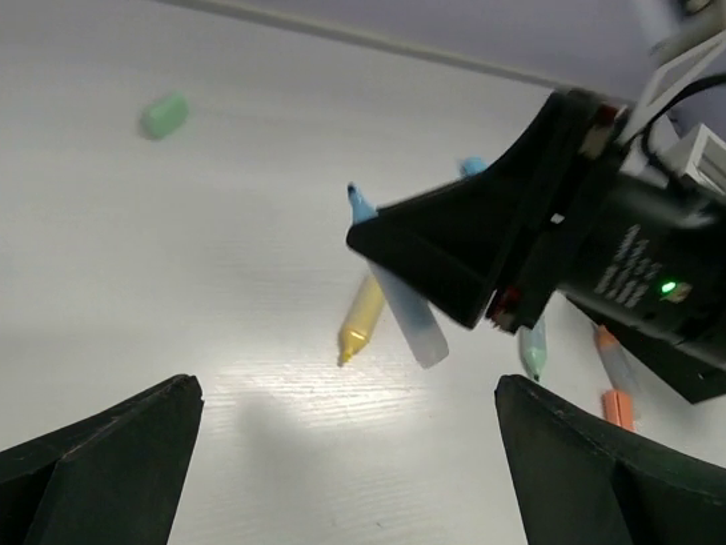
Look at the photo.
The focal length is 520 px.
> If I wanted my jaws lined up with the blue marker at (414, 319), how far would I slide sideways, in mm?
right by 30
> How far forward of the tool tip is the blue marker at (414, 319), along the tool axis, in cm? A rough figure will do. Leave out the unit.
9
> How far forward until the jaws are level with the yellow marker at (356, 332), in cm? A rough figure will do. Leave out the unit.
18
